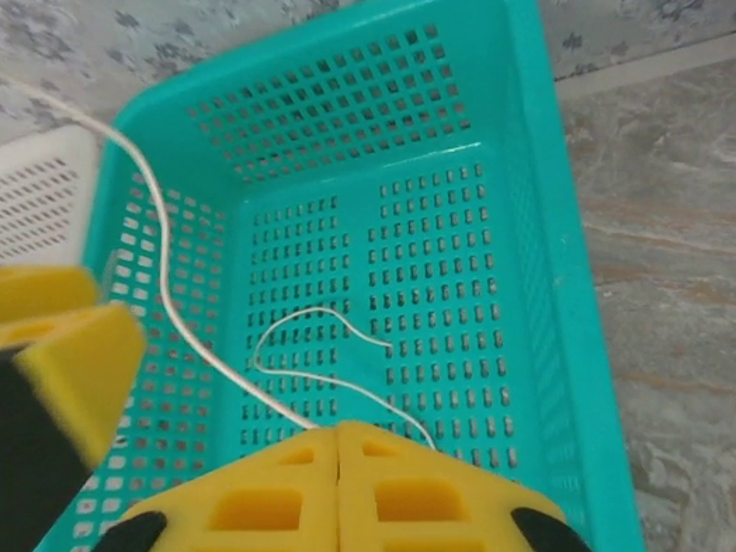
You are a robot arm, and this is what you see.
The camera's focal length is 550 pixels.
Q: Going 60 centimetres along the direction the fingers point: short of the teal basket seen at (363, 163) still? Answer yes or no.
A: No.
Q: What's the spacing between the jaw tips and the white basket seen at (16, 201)?
A: 43.3 centimetres.
Q: Would lining up on the teal basket seen at (363, 163) mean heading right? Answer yes or no.
A: Yes.
